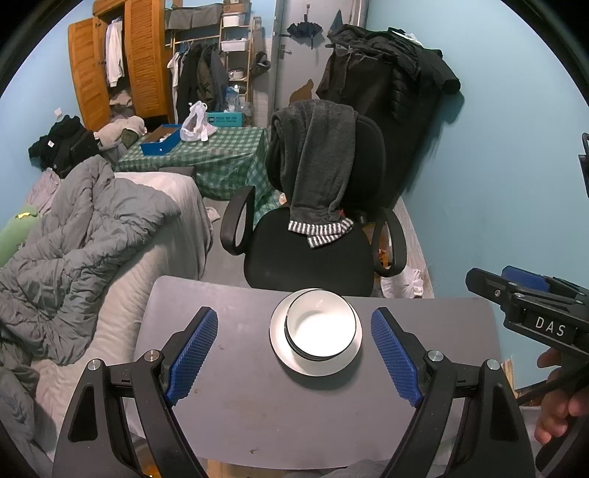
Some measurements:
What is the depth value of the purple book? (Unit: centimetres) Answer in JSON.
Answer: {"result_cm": null}
